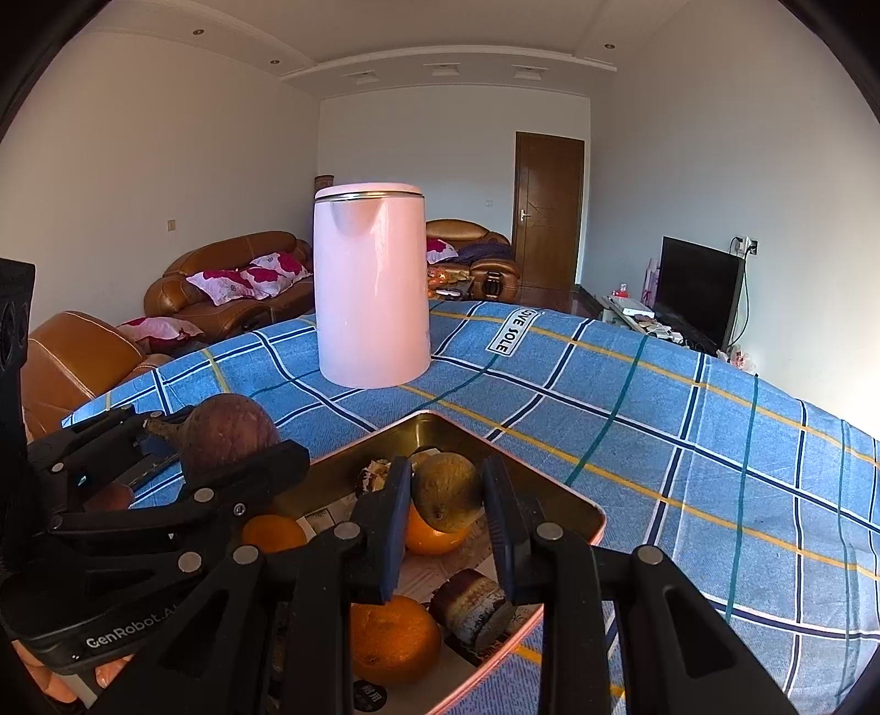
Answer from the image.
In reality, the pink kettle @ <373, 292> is 4.8 inches wide.
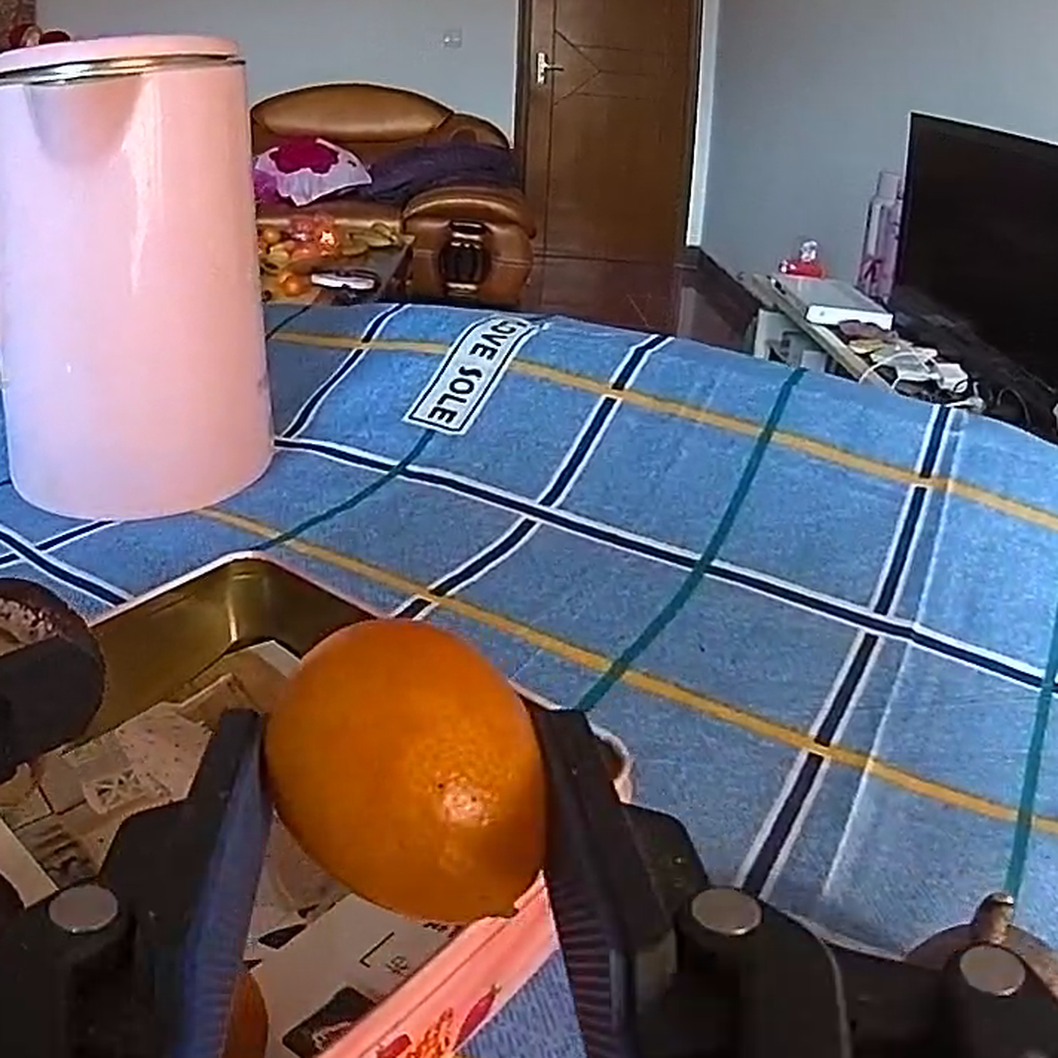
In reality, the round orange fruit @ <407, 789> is 1.6 inches wide.
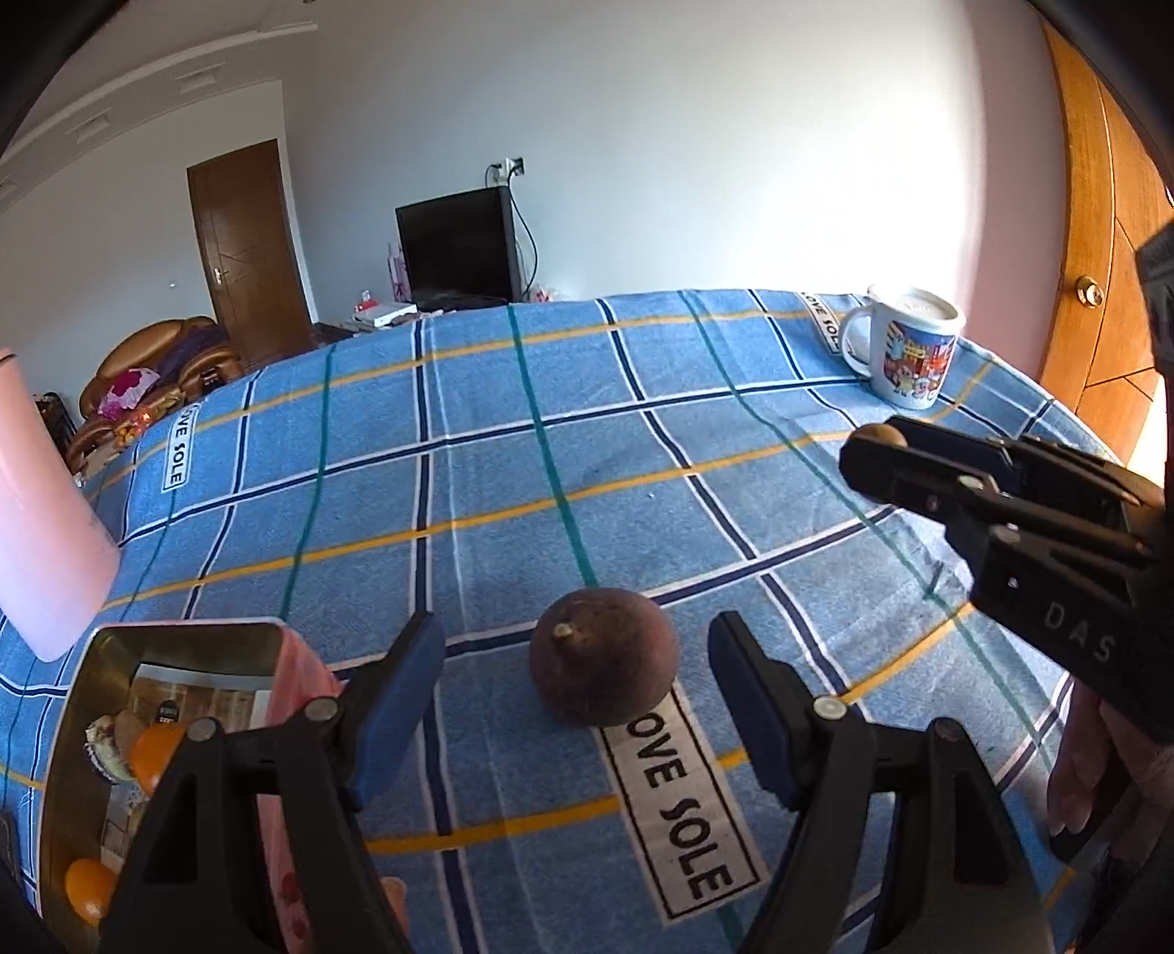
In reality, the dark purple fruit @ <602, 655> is 2.0 inches wide.
